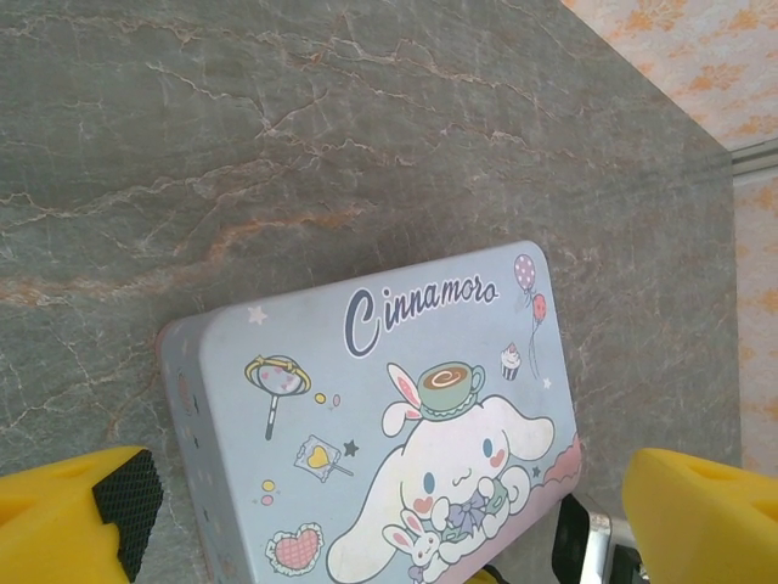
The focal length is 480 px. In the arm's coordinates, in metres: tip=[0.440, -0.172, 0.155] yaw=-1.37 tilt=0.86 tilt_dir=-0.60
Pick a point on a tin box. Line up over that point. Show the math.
Tin box: at (401, 414)
Spot straight below the gripper: (254, 428)
Gap right in the picture ≈ 0.057 m
Gap up in the picture ≈ -0.001 m
Picture right, in the arm's axes = (cos(yaw), sin(yaw)) = (cos(-1.37), sin(-1.37)) = (0.199, -0.980)
Picture up, in the arm's axes = (-sin(yaw), cos(yaw)) = (0.980, 0.199)
Move = gap right * picture right + gap up * picture up = 0.057 * (0.199, -0.980) + (-0.001) * (0.980, 0.199) = (0.010, -0.056) m
Goal = tip + move = (0.440, -0.172) + (0.010, -0.056) = (0.450, -0.228) m
Distance to move = sqrt(0.010^2 + (-0.056)^2) = 0.057 m
Lined up already (within 0.02 m)? 0.057 >= 0.02, so no
